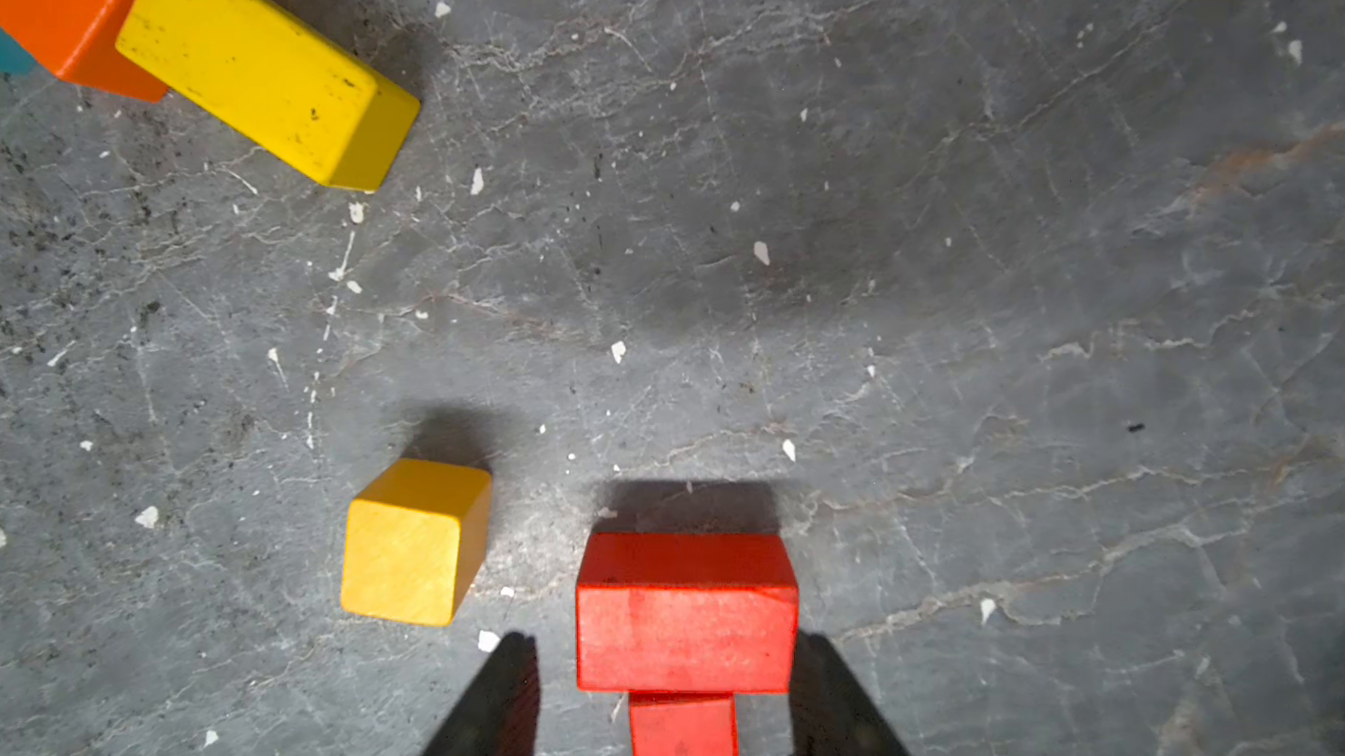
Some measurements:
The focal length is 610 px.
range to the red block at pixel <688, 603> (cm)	16.2
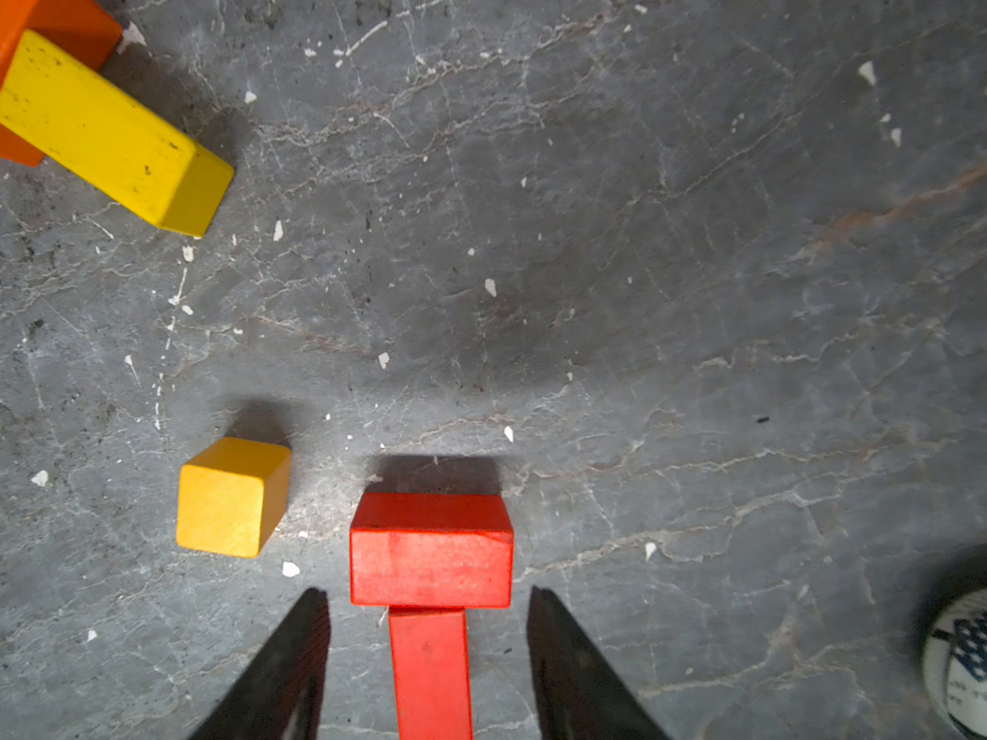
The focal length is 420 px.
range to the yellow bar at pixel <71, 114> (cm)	12.7
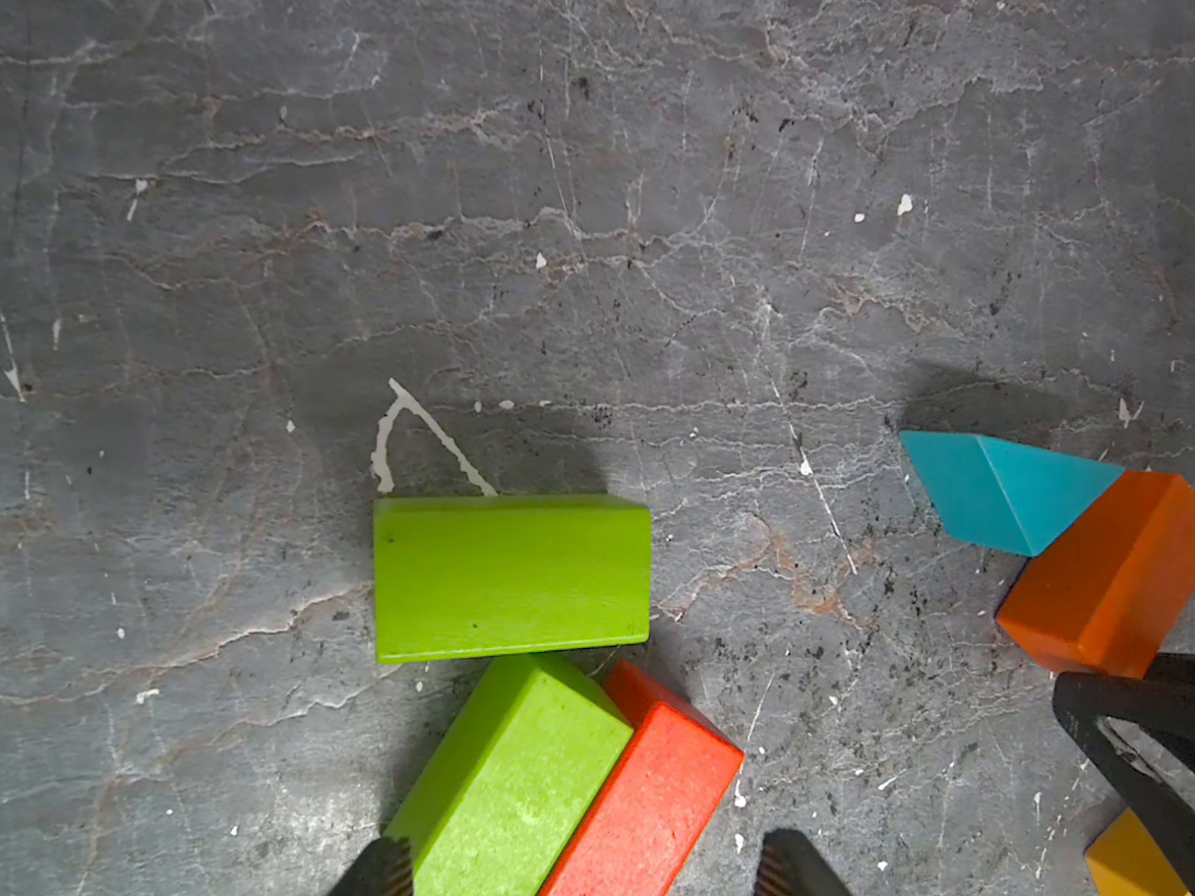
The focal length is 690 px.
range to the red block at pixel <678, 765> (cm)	16.2
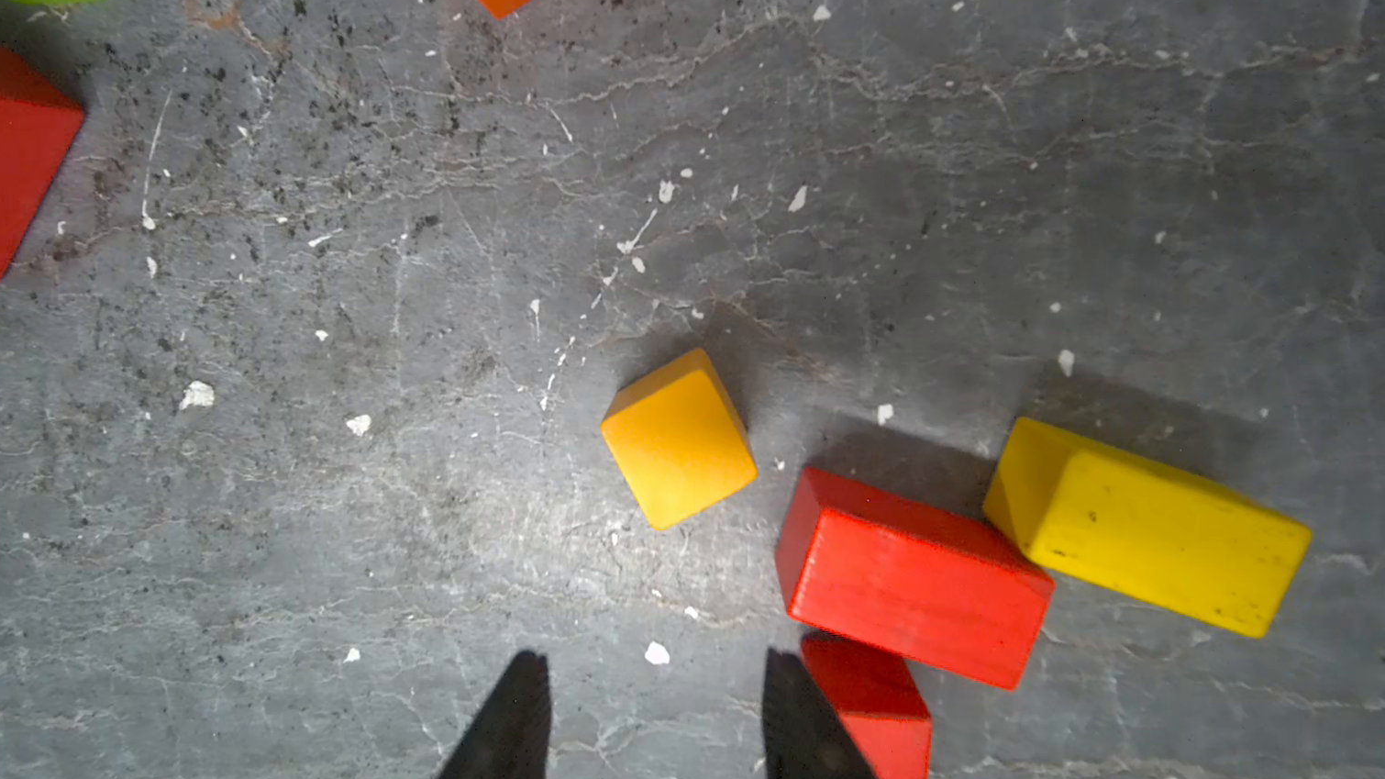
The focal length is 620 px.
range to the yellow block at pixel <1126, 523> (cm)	14.7
